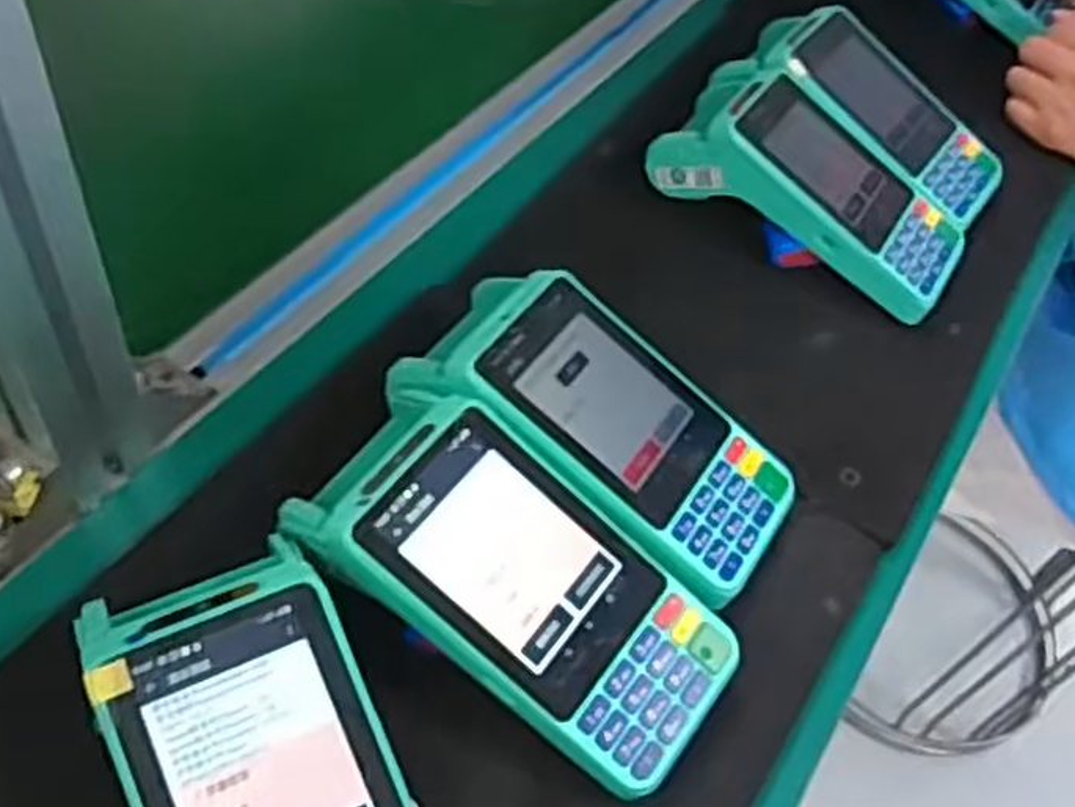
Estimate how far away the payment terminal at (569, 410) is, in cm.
43.1
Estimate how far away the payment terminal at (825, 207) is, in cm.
55.8
